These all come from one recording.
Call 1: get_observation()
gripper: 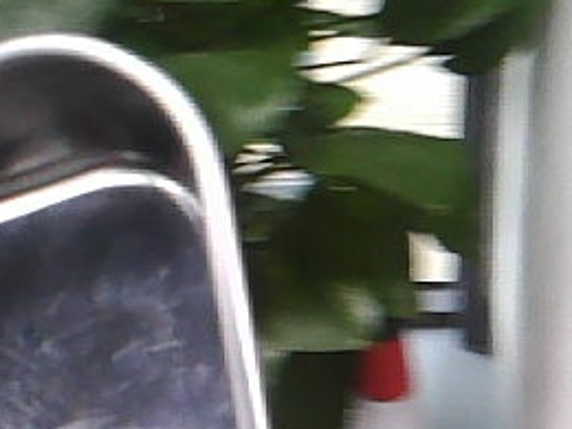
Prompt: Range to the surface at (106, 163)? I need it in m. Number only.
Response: 0.176

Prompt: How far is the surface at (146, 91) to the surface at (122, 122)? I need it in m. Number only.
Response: 0.014

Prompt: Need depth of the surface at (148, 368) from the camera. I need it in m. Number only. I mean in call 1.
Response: 0.156

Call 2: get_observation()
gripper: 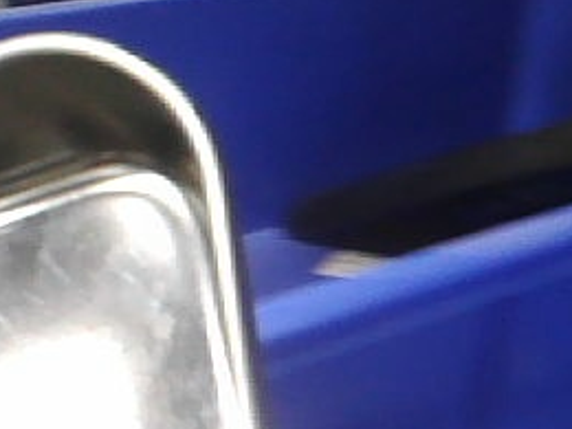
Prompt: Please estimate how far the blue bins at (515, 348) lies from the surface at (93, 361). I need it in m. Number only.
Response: 0.289

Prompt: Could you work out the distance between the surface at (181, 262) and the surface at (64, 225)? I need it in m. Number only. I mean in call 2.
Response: 0.019

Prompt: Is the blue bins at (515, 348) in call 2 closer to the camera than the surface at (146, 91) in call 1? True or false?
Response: False.

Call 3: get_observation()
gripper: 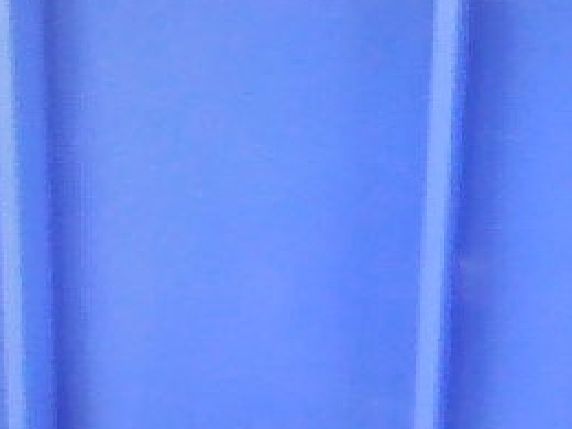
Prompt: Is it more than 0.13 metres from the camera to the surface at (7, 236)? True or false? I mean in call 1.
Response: True.

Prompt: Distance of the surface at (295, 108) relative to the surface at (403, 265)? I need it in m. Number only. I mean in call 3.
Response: 0.031

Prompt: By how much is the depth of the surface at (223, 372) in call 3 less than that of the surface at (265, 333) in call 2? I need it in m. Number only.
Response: 0.143

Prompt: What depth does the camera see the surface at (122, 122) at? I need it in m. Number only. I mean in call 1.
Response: 0.167

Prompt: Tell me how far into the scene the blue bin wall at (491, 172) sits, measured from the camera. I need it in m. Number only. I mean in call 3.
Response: 0.170

